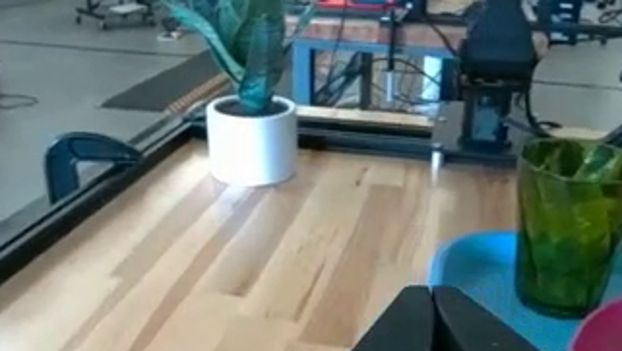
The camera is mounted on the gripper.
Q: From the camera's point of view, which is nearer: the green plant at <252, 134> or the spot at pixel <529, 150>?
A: It's the spot at pixel <529, 150>.
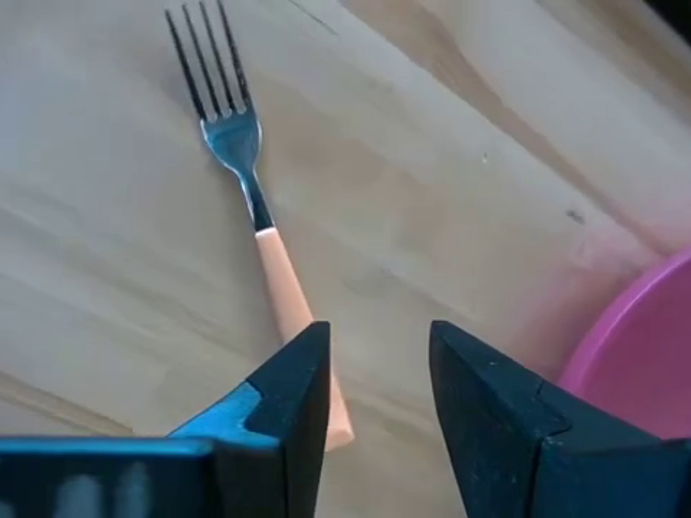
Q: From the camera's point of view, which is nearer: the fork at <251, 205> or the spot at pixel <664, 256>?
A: It's the fork at <251, 205>.
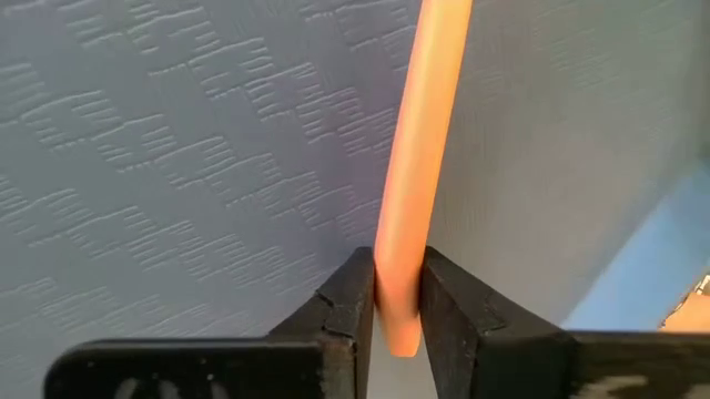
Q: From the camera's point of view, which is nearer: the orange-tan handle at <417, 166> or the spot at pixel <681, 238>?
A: It's the orange-tan handle at <417, 166>.
